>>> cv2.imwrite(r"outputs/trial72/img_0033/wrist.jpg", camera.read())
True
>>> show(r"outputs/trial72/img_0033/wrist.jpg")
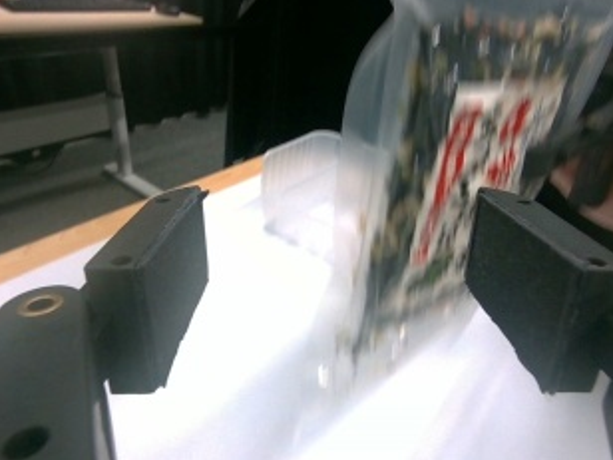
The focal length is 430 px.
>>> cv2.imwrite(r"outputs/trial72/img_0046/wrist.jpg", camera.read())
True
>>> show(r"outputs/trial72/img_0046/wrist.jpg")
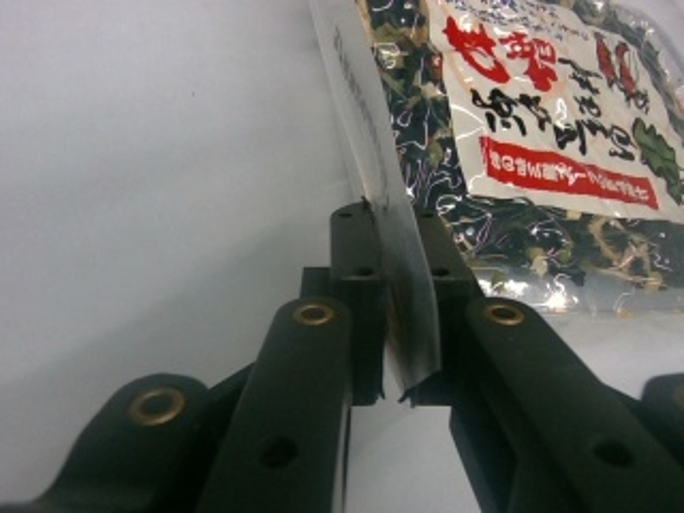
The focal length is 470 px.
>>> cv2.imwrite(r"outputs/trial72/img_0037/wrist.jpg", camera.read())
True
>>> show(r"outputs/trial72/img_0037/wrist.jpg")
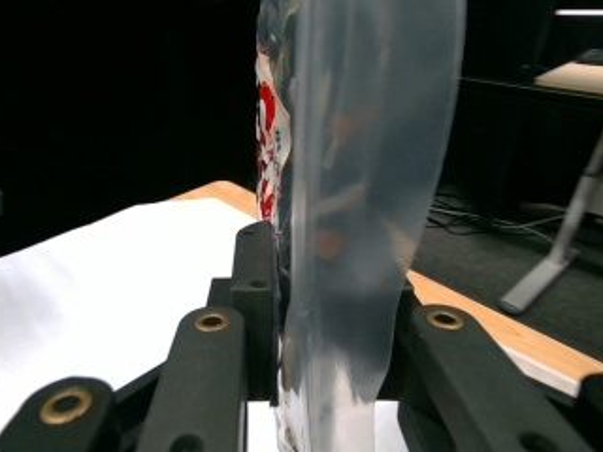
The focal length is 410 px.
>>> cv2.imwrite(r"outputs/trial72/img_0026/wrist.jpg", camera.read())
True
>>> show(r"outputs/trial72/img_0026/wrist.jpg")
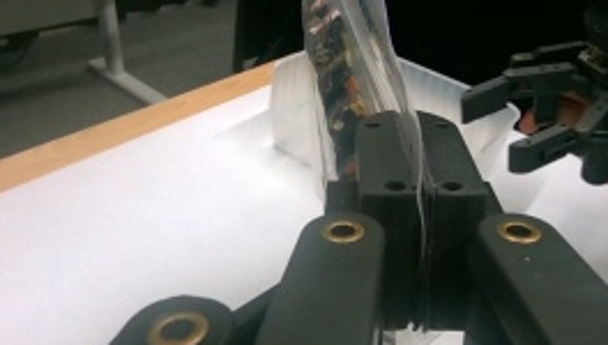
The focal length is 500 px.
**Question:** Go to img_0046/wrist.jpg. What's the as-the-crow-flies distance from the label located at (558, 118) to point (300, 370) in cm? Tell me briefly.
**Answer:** Roughly 13.4 centimeters.

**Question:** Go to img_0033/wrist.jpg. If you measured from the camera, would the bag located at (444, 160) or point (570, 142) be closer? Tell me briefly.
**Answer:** The bag located at (444, 160).

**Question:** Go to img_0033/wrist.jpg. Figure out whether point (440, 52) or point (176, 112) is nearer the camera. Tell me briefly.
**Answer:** Point (440, 52) is closer.

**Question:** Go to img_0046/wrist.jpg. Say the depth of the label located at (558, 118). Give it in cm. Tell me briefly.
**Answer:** 15.3 centimeters or so.

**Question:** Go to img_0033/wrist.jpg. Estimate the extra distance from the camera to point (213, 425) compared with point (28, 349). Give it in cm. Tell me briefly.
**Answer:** By about 25.0 centimeters.

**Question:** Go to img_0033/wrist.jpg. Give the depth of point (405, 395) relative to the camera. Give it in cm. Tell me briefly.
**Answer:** It's 34.9 centimeters away.

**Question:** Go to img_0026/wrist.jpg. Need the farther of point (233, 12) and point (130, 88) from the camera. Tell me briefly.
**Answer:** It would be point (233, 12).

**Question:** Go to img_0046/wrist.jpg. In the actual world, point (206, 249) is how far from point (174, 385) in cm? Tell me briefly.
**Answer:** approx 4.9 centimeters

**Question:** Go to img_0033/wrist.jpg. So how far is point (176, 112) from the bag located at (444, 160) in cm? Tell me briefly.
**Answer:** My estimate is 261.3 centimeters.

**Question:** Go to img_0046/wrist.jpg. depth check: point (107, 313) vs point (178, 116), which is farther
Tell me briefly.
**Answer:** Point (178, 116) sits farther back.

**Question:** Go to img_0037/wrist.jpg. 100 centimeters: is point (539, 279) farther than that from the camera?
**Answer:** yes

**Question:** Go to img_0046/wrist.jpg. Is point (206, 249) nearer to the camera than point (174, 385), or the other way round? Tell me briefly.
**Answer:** Point (174, 385) is closest.

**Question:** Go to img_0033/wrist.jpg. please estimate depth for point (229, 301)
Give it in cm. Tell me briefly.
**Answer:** Around 42.3 centimeters.

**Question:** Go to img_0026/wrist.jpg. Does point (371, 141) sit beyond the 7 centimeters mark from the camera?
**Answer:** yes

